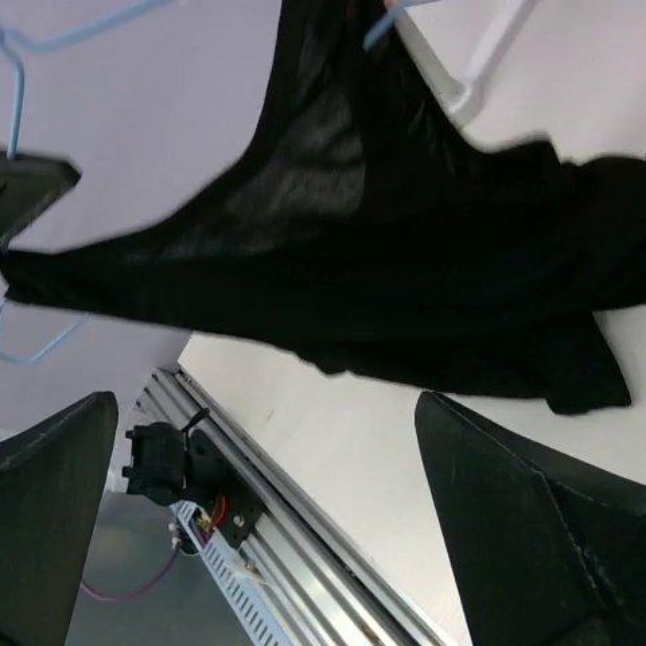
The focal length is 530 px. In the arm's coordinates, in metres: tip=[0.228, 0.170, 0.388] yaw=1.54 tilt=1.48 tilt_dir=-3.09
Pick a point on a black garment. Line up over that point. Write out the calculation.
Black garment: pixel (295, 272)
Where the gripper would land: (629, 561)
Gap right in the image ~ -0.088 m
Gap up in the image ~ 0.166 m
Image right, in the arm's axes = (cos(yaw), sin(yaw)) = (cos(1.54), sin(1.54)) = (0.031, 1.000)
Image up, in the arm's axes = (-sin(yaw), cos(yaw)) = (-1.000, 0.031)
Move = gap right * image right + gap up * image up = -0.088 * (0.031, 1.000) + 0.166 * (-1.000, 0.031) = (-0.169, -0.083) m
Goal = tip + move = (0.228, 0.170) + (-0.169, -0.083) = (0.059, 0.087) m
Length of the move = sqrt((-0.169)**2 + (-0.083)**2) = 0.188 m
Already lined up (within 0.02 m)? 0.188 >= 0.02, so no
